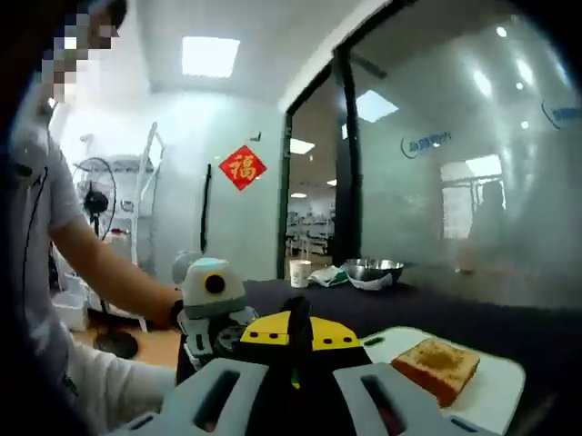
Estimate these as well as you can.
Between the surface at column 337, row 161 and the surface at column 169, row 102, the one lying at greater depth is the surface at column 169, row 102.
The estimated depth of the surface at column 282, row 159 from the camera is 6 ft.
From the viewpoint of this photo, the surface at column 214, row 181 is 5 ft away.
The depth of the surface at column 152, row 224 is 5 ft.
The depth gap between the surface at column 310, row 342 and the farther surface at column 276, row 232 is 6 ft.
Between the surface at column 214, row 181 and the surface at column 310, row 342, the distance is 6 ft.
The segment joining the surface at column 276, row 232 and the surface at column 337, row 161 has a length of 3 ft.
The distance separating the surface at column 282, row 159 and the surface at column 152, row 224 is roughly 5 ft.
